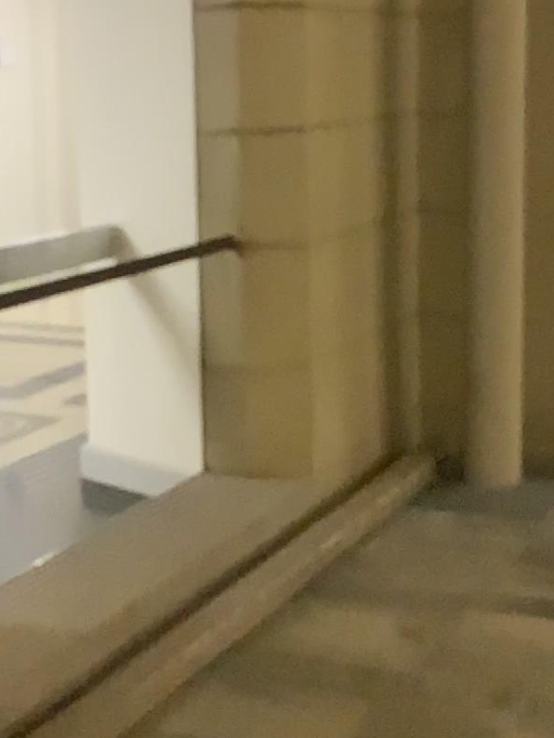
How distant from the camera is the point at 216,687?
3.59m

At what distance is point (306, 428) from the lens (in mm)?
4987

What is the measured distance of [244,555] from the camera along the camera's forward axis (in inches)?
173

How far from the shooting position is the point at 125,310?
15.9 feet

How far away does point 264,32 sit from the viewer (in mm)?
4737

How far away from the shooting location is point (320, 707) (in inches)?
137

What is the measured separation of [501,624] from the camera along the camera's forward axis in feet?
12.9
